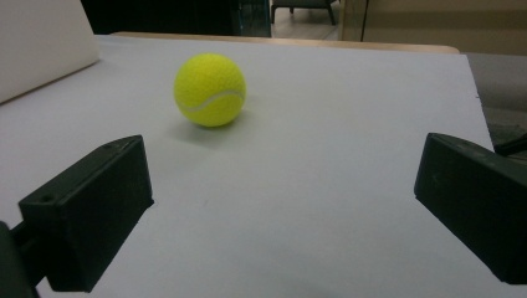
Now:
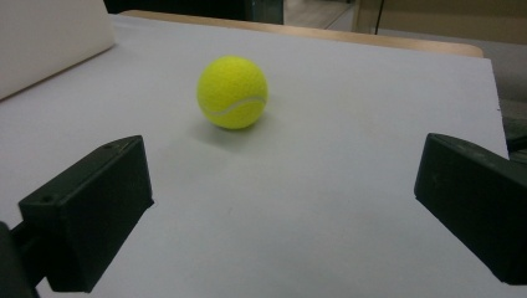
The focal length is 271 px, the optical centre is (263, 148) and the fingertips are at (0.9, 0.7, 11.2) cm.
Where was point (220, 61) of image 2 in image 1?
[195, 57]
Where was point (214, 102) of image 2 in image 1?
[190, 97]
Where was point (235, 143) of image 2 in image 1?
[214, 140]
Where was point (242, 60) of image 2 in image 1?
[218, 56]
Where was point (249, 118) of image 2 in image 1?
[227, 114]
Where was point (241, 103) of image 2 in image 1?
[217, 97]
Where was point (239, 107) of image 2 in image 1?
[215, 101]
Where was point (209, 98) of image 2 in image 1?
[185, 93]
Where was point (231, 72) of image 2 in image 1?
[206, 66]
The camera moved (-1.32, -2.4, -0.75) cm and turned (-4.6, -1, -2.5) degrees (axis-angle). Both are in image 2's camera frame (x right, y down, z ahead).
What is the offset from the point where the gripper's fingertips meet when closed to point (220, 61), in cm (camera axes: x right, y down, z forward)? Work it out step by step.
Match in image 1: (195, 57)
Lens distortion: small
Without the rotation = (195, 57) rotated by (4.6, 1, 2.5) degrees = (203, 30)
Disparity in y = 30 - 61 = -31 px
Pixels from centre = 30 - 148 = -118 px
Depth = (focal length * move down - pixels from centre * move ahead) / disparity = (271 * (-2.4) - (-118) * (-0.75)) / (-31) = (-650.4 - 88.5) / (-31) = -738.9 / (-31) = 23.8 cm
Right of the camera = (x - centre x) * depth / focal length = (220 - 263) * 23.8 / 271 = -3.8 cm
Down from the camera = (y - centre y) * depth / focal length = (61 - 148) * 23.8 / 271 = -7.6 cm
From the fingertips = (right, down, depth) - fingertips = (-3.8, -7.6, 23.8) - (0.9, 0.7, 11.2) = (-4.7, -8.3, 12.6) cm
Between the fingers? no
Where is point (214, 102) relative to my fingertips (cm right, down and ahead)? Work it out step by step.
Match in image 1: (190, 97)
Lens distortion: small
Without the rotation = (190, 97) rotated by (4.6, 1, 2.5) degrees = (197, 71)
Disparity in y = 71 - 102 = -31 px
Pixels from centre = 71 - 148 = -77 px
Depth = (focal length * move down - pixels from centre * move ahead) / disparity = (271 * (-2.4) - (-77) * (-0.75)) / (-31) = (-650.4 - 57.75) / (-31) = -708.15 / (-31) = 22.8 cm
Right of the camera = (x - centre x) * depth / focal length = (214 - 263) * 22.8 / 271 = -4.1 cm
Down from the camera = (y - centre y) * depth / focal length = (102 - 148) * 22.8 / 271 = -3.9 cm
From the fingertips = (right, down, depth) - fingertips = (-4.1, -3.9, 22.8) - (0.9, 0.7, 11.2) = (-5.0, -4.6, 11.6) cm
Between the fingers? no
